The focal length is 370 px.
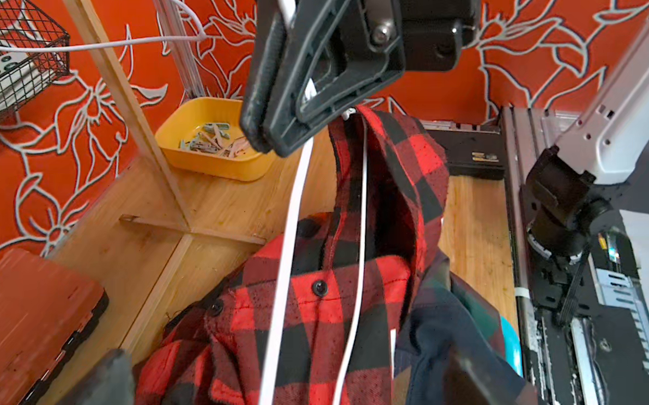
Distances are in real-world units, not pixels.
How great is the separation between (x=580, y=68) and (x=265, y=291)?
2.279 ft

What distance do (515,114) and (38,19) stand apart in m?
0.865

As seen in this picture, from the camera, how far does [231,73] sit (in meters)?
0.878

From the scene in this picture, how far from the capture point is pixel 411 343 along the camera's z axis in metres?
0.339

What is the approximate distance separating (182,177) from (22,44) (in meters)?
0.325

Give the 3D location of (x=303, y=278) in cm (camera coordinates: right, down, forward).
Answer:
(-1.8, 5.7, 31.1)

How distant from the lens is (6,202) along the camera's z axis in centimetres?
54.0

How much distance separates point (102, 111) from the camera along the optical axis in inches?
26.82

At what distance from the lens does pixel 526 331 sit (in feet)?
1.588

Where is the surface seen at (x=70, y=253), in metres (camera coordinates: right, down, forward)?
(-0.434, 0.080, 0.599)

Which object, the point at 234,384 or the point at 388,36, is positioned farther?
the point at 234,384

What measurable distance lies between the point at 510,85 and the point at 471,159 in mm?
197

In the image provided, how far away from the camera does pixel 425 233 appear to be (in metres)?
0.314

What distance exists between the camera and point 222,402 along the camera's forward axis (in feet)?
0.794

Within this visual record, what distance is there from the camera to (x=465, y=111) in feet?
2.595

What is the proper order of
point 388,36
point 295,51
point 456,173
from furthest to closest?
point 456,173
point 388,36
point 295,51

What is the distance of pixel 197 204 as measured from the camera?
65.0 centimetres

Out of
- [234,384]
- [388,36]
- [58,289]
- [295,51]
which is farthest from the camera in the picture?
[58,289]

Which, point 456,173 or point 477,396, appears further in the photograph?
point 456,173

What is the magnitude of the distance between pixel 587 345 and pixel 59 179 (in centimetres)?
81.3

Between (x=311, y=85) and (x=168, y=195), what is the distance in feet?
1.484

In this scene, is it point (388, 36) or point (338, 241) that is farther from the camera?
point (338, 241)

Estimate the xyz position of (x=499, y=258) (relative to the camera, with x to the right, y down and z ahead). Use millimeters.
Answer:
(242, 70, 550)
